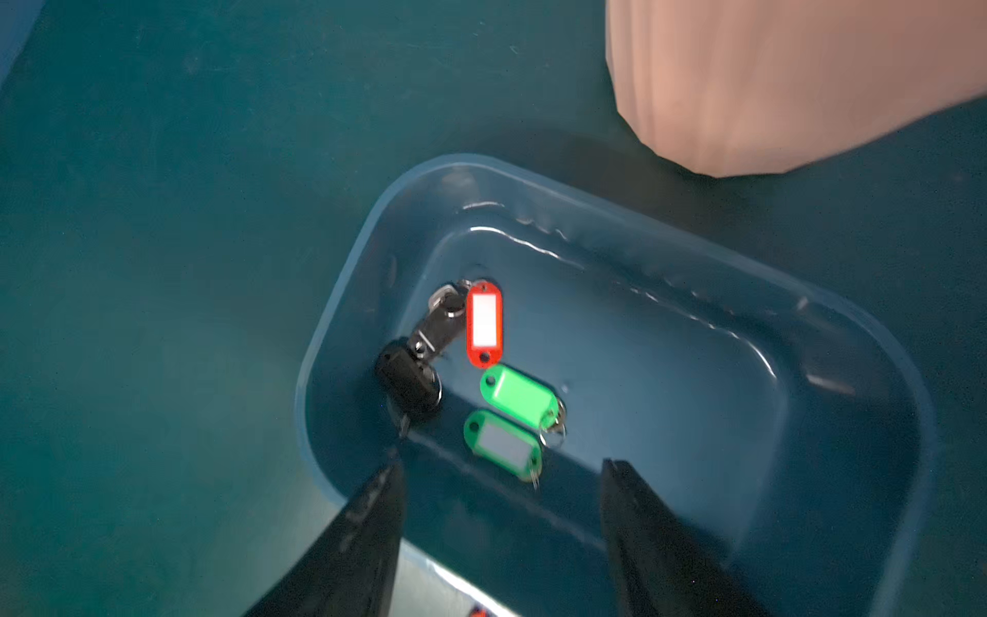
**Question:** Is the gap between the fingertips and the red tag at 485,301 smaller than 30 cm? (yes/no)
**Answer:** yes

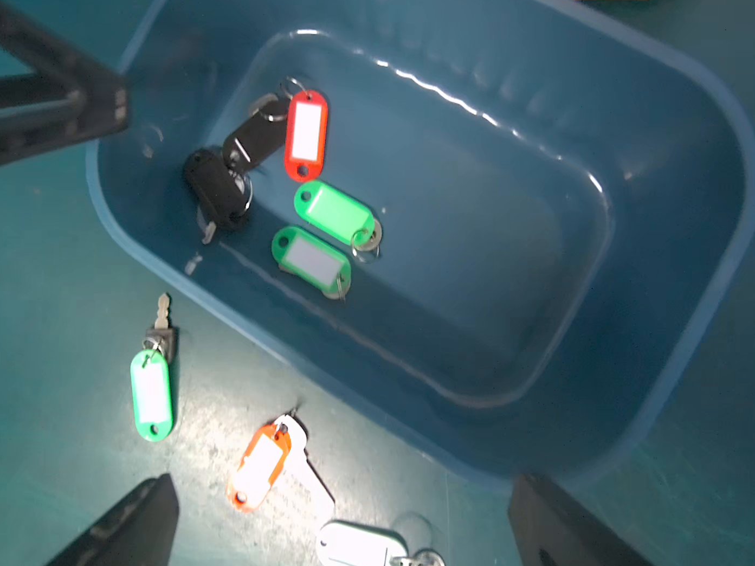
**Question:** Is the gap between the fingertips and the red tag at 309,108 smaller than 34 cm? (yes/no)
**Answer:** yes

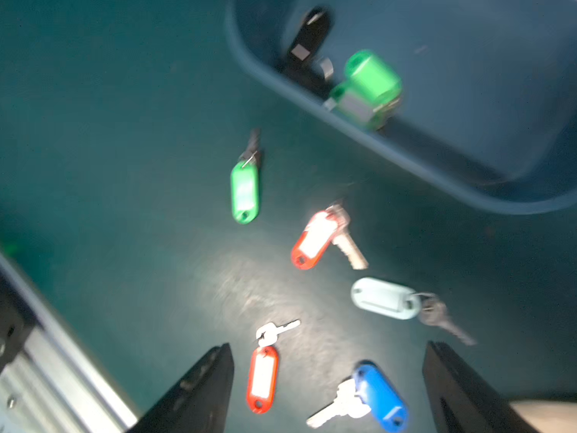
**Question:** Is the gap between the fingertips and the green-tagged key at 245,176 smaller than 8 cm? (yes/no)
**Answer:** no

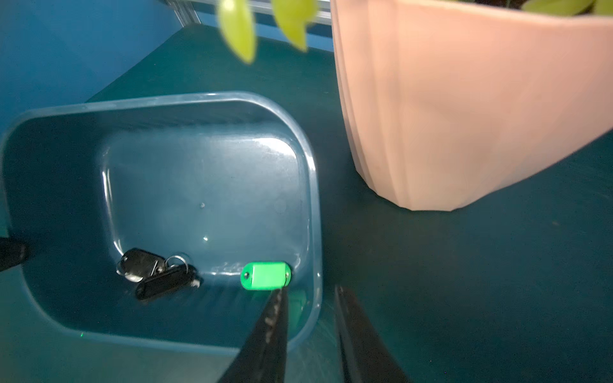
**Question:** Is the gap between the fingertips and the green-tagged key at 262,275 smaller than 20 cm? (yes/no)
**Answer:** yes

